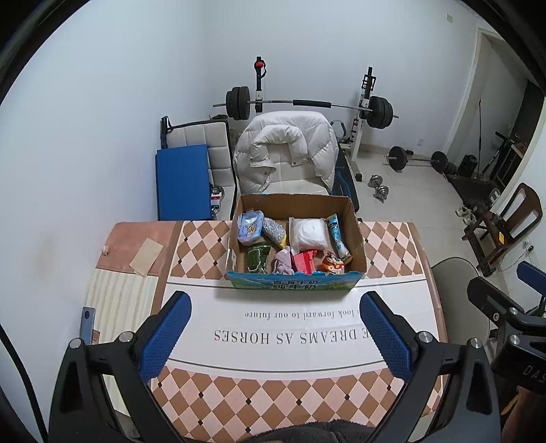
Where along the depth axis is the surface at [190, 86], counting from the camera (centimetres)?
114.0 centimetres
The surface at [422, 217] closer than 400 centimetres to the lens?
yes
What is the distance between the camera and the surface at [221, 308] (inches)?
19.7 inches
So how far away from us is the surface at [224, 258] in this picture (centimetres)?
58.8 centimetres
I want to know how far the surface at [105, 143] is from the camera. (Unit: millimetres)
541 millimetres
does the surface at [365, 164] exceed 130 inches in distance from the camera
no
